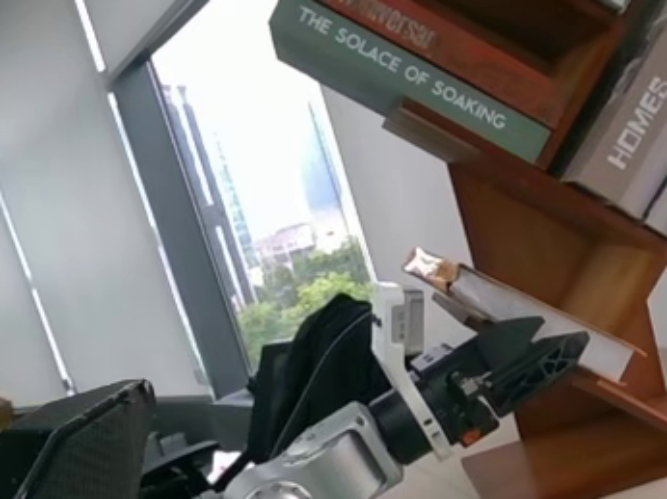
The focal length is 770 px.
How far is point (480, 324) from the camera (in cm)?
60.2
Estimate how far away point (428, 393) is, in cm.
48.8
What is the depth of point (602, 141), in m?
0.545
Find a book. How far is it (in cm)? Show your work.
Position in the image: (320, 43)
Edge pixels: (271, 17), (537, 158)
Span in the image = √((537 − 271)² + (158 − 17)²) = 301 px
Actual span ≈ 21.8 cm
Depth = focal length × actual span / span in the image = 770 × 21.8 / 301 = 55.8 cm
